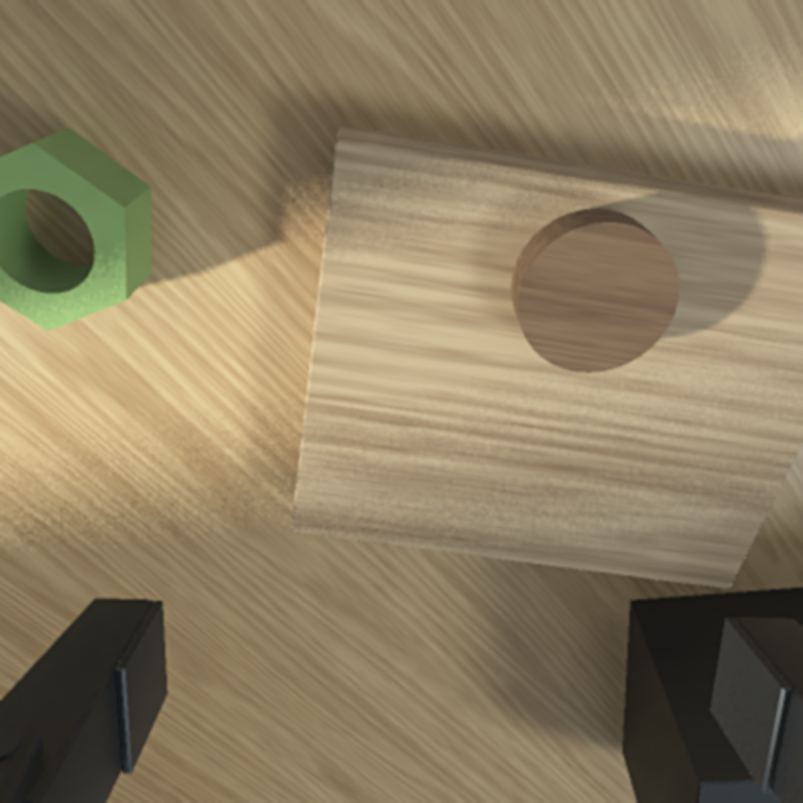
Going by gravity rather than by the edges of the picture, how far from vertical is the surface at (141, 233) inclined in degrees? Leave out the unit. 0
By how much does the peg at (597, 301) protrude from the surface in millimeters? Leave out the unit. 11
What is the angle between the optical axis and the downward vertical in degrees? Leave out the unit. 29
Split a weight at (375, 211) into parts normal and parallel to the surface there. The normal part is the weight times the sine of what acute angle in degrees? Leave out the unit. 90
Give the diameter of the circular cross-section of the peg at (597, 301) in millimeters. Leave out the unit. 35
